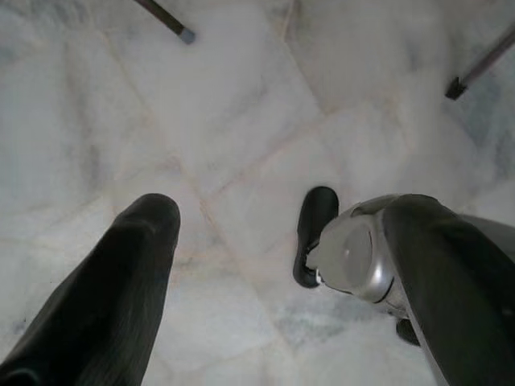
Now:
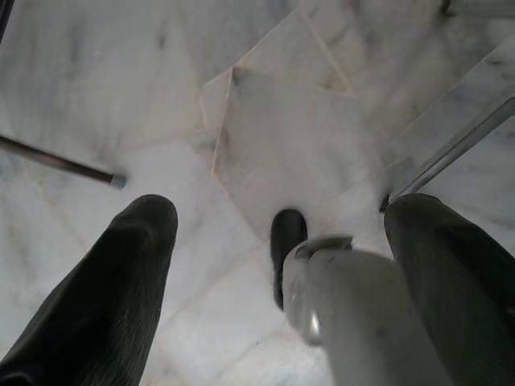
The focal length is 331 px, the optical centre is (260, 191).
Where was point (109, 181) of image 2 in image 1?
[179, 33]
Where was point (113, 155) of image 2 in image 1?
[183, 12]
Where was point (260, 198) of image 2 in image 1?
[327, 70]
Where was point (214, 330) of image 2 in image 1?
[267, 201]
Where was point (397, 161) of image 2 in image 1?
[468, 46]
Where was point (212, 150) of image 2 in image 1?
[283, 17]
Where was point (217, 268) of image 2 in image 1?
[277, 137]
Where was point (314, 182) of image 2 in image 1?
[383, 59]
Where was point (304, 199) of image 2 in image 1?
[371, 76]
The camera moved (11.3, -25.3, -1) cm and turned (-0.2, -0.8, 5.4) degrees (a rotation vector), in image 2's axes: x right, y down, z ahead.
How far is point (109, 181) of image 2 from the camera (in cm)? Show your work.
Same point in image 1: (179, 33)
Lens distortion: small
With the camera's turn undone = (179, 33) rotated by (0.2, 0.8, -5.4) degrees = (169, 40)
Shift in y = 40 − 181 = -141 px
Pixels from centre = 40 − 191 = -151 px
Depth = (focal length × move down − pixels from centre × move ahead) ÷ shift = (331 × (-25.3) − (-151) × (-1)) ÷ (-141) = (-8374.3 − 151) ÷ (-141) = -8525.3 ÷ (-141) = 60.5 cm
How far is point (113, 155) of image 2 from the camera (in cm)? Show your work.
Same point in image 1: (183, 12)
Lens distortion: small
With the camera's turn undone = (183, 12) rotated by (0.2, 0.8, -5.4) degrees = (171, 19)
Shift in y = 19 − 155 = -136 px
Pixels from centre = 19 − 191 = -172 px
Depth = (focal length × move down − pixels from centre × move ahead) ÷ shift = (331 × (-25.3) − (-172) × (-1)) ÷ (-136) = (-8374.3 − 172) ÷ (-136) = -8546.3 ÷ (-136) = 62.8 cm
